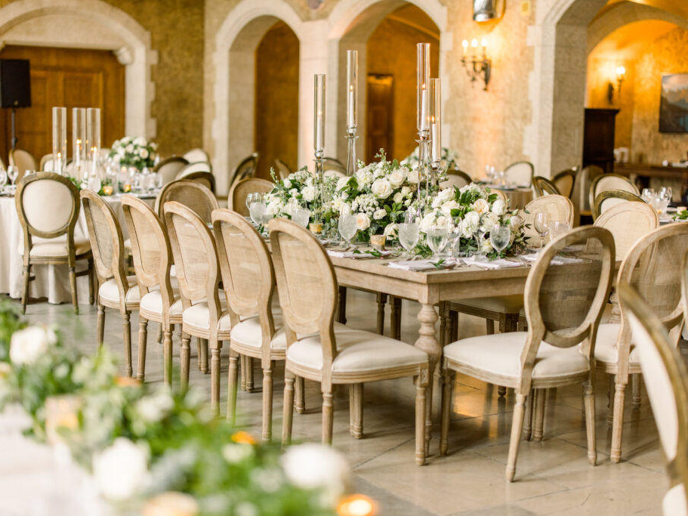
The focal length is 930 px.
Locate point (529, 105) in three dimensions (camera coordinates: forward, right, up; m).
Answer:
(9.49, 1.89, 1.55)

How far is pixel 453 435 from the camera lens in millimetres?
3965

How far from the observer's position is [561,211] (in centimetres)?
505

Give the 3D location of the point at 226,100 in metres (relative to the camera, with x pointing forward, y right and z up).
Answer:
(13.67, -1.73, 2.32)

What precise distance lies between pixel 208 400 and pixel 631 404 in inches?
78.8

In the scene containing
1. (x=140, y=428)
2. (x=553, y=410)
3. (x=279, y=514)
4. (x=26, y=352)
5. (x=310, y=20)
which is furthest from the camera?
(x=310, y=20)

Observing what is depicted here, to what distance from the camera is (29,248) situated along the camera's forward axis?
6.42 meters

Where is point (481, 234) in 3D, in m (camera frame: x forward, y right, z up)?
(3.91, 0.58, 0.10)

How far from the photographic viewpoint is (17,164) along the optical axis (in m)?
10.9

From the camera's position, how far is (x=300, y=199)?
459 cm

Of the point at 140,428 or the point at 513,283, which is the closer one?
the point at 140,428

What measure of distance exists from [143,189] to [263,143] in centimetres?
793

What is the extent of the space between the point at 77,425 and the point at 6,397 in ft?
0.93

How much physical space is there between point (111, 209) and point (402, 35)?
40.0 ft

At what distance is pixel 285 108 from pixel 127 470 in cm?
1478

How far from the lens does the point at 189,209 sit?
391cm

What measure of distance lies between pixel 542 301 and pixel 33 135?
11327 millimetres

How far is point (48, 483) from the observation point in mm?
1404

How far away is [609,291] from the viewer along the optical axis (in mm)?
3540

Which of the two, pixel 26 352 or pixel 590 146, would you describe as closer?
pixel 26 352

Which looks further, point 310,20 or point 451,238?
point 310,20

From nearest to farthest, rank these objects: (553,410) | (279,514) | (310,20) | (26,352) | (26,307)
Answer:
(279,514) → (26,352) → (553,410) → (26,307) → (310,20)

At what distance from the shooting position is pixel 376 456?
12.0ft
